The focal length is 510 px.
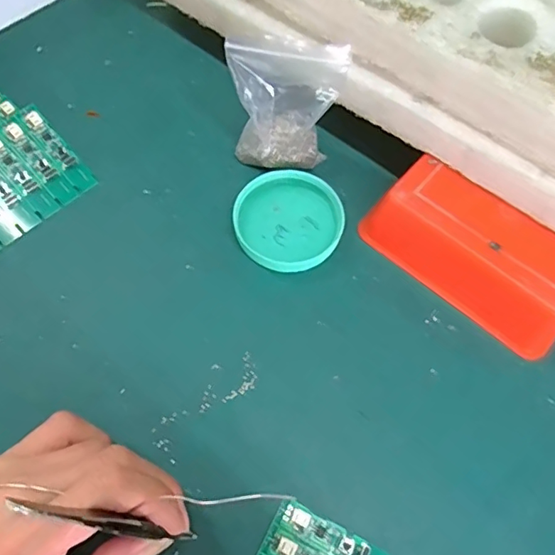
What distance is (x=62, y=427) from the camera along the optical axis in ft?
0.759

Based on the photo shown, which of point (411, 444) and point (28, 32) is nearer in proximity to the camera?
point (411, 444)

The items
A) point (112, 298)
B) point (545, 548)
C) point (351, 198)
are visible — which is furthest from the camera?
point (351, 198)

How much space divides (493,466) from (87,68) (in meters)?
0.373

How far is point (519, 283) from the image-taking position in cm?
27.0

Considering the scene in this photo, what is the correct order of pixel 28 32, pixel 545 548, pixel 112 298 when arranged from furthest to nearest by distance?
1. pixel 28 32
2. pixel 112 298
3. pixel 545 548

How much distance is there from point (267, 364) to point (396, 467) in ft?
0.280

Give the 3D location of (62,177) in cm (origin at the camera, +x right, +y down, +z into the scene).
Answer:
(-13.7, -6.4, 32.5)

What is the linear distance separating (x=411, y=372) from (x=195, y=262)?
141 millimetres

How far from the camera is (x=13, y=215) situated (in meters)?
0.314

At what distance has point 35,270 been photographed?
1.009ft

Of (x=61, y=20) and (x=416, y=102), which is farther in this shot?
(x=61, y=20)

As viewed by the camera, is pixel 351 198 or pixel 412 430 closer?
pixel 412 430

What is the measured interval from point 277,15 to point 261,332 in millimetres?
191

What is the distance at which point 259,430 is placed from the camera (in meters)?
0.271

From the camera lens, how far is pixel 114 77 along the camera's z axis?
37.7 centimetres

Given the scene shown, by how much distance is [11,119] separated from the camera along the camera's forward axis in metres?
0.319

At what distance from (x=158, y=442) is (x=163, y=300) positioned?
0.268 ft

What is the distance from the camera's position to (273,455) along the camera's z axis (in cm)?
26.7

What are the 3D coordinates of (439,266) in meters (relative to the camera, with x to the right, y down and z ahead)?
(0.092, -0.006, 0.290)

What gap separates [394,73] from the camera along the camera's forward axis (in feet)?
0.930

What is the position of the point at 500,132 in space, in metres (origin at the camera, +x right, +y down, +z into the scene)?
(0.115, -0.075, 0.264)

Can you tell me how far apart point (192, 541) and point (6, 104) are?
28.4cm
